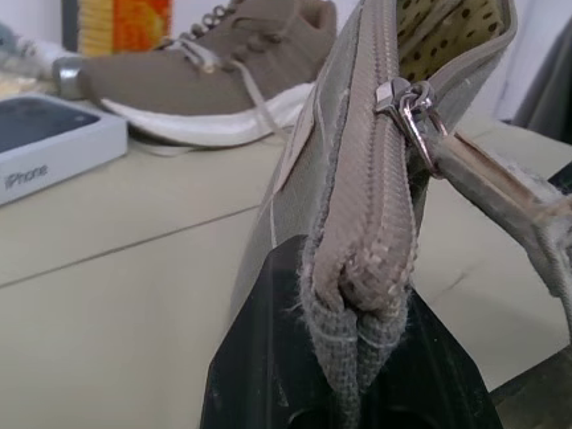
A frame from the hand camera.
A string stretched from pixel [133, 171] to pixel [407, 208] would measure 0.308 metres.
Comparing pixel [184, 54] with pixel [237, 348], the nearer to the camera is pixel [237, 348].
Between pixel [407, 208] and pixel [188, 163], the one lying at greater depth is pixel [188, 163].
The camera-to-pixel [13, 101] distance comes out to 0.357 metres.
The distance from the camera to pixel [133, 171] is 0.350 metres.
